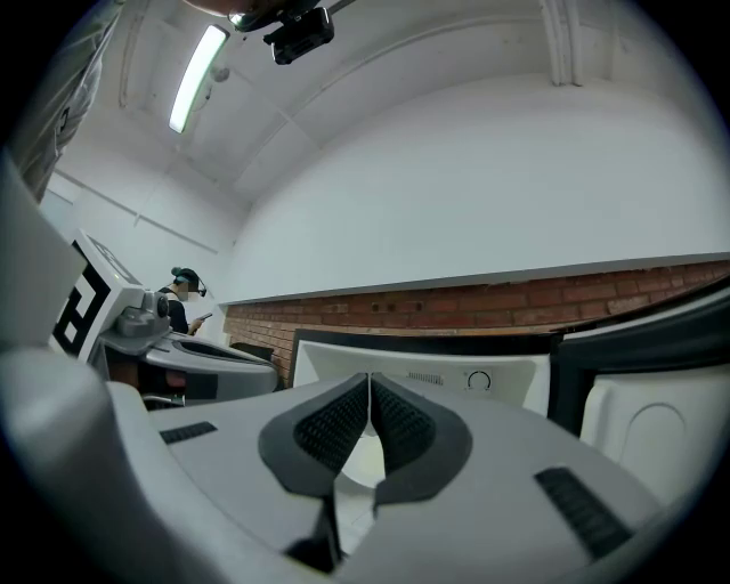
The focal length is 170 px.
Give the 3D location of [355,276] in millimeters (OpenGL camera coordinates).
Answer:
(-51, 54, -672)

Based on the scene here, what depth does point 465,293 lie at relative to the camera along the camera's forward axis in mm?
553

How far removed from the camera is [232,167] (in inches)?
67.55

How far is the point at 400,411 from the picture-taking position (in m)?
0.075

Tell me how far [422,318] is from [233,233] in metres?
2.865

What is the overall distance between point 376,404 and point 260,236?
1872 millimetres

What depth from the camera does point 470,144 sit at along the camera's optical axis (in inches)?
22.49

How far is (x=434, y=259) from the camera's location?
0.521 metres

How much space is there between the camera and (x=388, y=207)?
0.699 metres

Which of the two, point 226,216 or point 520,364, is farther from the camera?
point 226,216

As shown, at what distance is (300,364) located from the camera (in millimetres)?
299

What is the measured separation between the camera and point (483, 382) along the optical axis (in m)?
0.283

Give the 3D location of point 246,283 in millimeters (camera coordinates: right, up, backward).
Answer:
(-1060, 61, -1326)

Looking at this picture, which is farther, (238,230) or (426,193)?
(238,230)

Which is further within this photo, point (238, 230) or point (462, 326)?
point (238, 230)

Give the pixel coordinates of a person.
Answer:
(183,290)

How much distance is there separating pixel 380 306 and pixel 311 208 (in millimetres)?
835

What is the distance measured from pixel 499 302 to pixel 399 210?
0.503m
